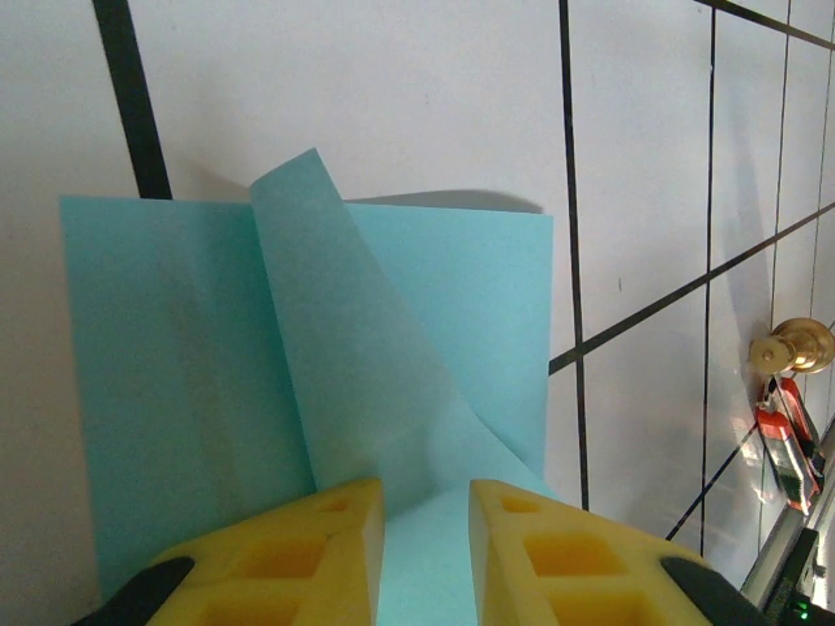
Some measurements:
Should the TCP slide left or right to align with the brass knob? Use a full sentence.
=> The side of the gripper that the brass knob is on is the right.
